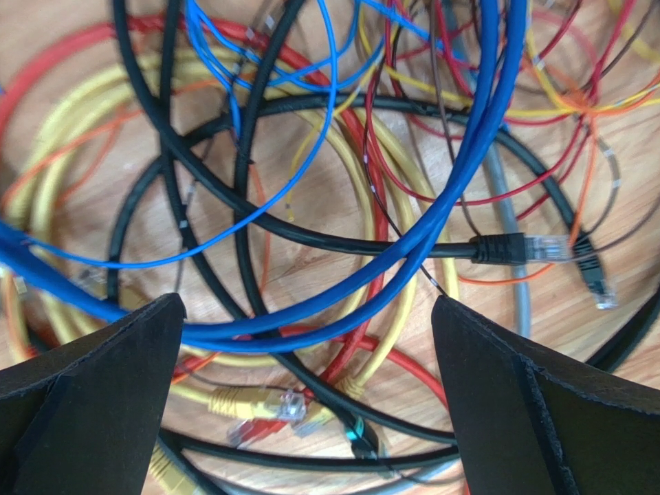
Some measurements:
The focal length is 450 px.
closer one (the spot at <248, 279>, the spot at <529, 390>): the spot at <529, 390>
the spot at <203, 200> distance from lens: 19.5 cm
camera range to the spot at <244, 321>: 18.7 cm
the spot at <445, 21> distance to camera: 18.3 cm
deeper of the spot at <628, 271> and the spot at <57, 328>: the spot at <628, 271>
the spot at <529, 390> / the spot at <445, 21> distance: 15.4 cm
est. distance the spot at <244, 321> to the spot at <203, 200>: 5.6 cm
